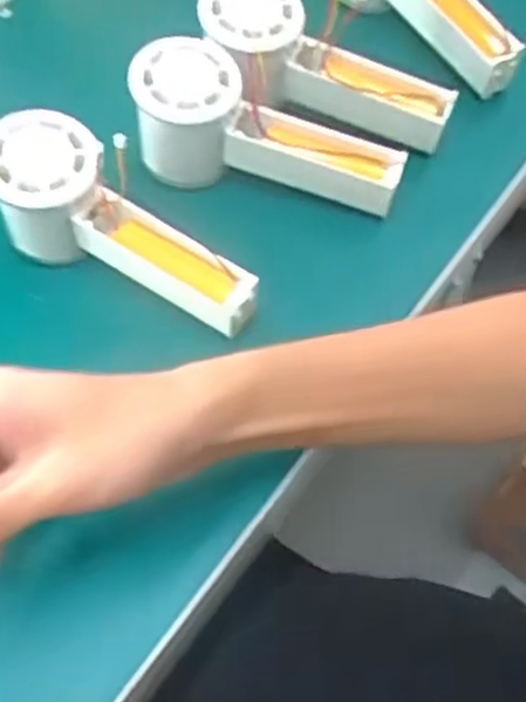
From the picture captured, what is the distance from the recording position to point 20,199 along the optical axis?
41.7 cm

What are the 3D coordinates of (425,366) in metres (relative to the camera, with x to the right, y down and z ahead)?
(0.072, 0.007, 0.359)

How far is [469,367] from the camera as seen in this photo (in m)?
0.363

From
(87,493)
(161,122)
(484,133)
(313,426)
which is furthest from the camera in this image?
(484,133)

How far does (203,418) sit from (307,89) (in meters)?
0.249

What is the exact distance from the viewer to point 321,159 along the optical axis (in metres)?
0.463

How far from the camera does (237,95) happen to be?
18.04 inches

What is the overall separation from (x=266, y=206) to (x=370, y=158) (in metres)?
0.065

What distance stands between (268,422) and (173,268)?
12.2cm

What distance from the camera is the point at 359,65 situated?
484 millimetres

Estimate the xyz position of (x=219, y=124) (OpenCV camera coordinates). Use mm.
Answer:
(-23, -119, 451)

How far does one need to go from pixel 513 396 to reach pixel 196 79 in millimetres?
237

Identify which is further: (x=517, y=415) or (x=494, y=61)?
(x=494, y=61)

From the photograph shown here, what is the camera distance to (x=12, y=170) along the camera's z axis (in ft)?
1.381

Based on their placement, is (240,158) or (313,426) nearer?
(313,426)

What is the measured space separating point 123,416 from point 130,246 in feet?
0.457

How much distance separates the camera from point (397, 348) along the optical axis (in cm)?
36.1

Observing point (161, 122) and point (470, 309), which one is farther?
point (161, 122)

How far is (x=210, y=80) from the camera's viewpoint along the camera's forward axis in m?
0.456

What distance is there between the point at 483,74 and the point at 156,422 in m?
0.319

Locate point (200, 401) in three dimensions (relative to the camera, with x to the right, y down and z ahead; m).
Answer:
(-0.025, 0.021, 0.331)

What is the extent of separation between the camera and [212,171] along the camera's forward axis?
48.4cm

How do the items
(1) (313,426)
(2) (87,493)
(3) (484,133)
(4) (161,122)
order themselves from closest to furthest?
(2) (87,493) → (1) (313,426) → (4) (161,122) → (3) (484,133)
